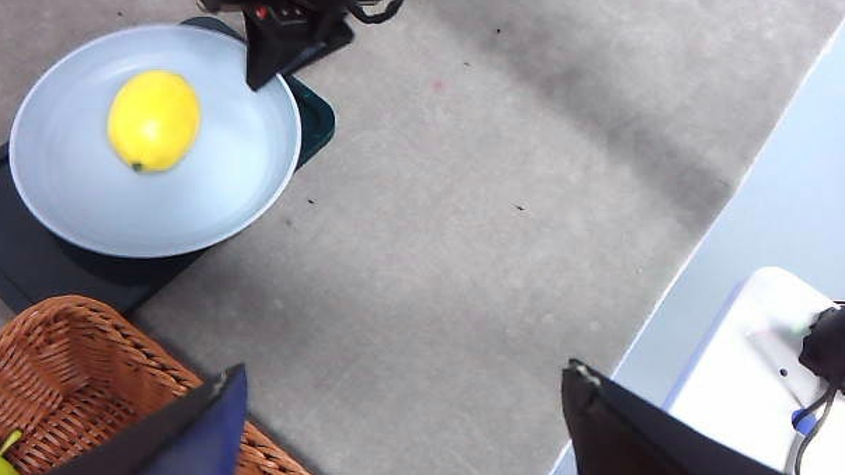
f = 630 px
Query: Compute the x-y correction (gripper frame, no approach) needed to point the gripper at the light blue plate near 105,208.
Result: left 0.216 m, down 0.058 m
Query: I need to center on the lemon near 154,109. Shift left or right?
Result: left
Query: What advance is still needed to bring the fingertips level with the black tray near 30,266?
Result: 0.293 m
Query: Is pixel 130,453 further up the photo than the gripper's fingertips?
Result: no
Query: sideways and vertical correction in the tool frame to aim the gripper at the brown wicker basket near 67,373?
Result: left 0.209 m, down 0.135 m
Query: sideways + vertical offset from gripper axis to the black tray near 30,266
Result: left 0.258 m, down 0.090 m
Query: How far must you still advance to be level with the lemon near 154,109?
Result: 0.330 m
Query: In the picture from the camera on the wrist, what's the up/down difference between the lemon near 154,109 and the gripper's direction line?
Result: up 0.011 m
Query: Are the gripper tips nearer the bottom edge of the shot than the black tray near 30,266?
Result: yes
